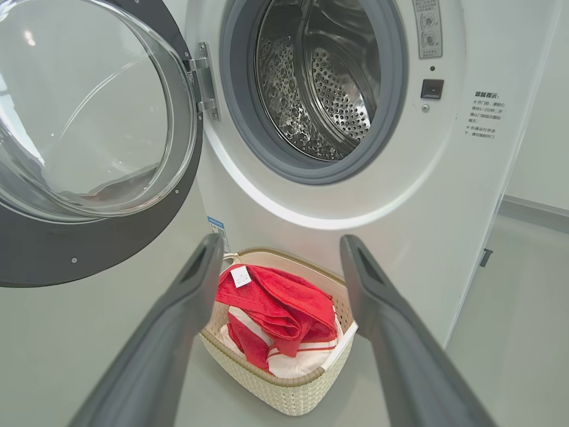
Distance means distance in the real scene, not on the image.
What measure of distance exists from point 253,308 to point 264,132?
330 mm

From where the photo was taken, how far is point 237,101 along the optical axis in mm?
557

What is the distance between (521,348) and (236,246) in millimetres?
625

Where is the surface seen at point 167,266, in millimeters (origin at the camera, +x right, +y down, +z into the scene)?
(-351, 158, 859)

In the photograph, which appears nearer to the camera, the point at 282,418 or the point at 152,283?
the point at 282,418

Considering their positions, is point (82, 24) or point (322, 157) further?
point (322, 157)

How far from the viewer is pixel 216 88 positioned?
564 millimetres

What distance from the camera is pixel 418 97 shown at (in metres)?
0.38

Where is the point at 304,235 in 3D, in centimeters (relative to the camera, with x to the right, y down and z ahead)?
(3.4, 4.1, 56.3)

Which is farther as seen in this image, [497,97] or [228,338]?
[228,338]

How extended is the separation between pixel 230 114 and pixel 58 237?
355 millimetres

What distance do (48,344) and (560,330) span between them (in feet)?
3.58

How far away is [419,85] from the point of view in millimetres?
375

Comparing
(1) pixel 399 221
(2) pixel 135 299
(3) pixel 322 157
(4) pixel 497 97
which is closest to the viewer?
(4) pixel 497 97

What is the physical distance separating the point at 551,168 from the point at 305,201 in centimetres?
71.0

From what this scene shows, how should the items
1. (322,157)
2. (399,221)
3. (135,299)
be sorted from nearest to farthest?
(399,221), (322,157), (135,299)

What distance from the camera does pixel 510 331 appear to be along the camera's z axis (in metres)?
0.60

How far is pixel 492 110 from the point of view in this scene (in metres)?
0.33

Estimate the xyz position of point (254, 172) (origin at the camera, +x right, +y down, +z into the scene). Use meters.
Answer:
(-0.064, -0.080, 0.600)

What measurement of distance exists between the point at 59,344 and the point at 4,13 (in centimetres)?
63.2

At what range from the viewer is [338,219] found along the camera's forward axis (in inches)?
20.65

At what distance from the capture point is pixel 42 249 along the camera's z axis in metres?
0.36

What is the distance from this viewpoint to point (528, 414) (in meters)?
0.45
